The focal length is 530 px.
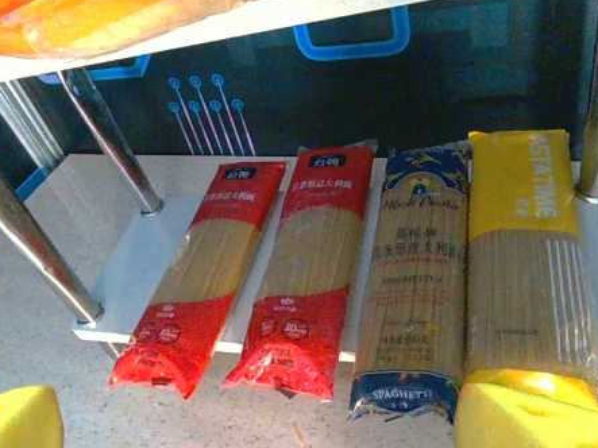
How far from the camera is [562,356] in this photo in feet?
1.159

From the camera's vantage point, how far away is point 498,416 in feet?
0.268

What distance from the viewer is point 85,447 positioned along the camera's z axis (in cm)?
48.8

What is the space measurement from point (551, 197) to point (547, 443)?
42.6 cm

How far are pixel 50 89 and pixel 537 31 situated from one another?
71.5cm

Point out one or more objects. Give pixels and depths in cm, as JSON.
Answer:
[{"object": "dark blue pack", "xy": [416, 278], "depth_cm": 42.4}, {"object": "yellow pack", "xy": [528, 265], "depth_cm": 41.1}, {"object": "shelf", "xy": [139, 271], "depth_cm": 55.2}]

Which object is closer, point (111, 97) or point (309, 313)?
point (309, 313)

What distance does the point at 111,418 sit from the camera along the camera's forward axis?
50.4 centimetres

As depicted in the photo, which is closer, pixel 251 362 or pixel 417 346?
pixel 417 346

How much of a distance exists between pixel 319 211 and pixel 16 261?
0.487 meters

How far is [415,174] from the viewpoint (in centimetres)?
51.2

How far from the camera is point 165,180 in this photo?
78.6 centimetres

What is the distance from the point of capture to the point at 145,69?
737mm

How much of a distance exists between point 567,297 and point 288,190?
0.275 m

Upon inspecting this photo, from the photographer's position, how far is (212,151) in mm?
806

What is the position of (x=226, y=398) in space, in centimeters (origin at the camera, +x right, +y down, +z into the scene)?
(-6.9, 16.4, 49.4)

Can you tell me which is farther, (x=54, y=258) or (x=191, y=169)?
(x=191, y=169)

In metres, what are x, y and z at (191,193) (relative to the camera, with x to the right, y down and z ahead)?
(-0.155, -0.043, 0.743)
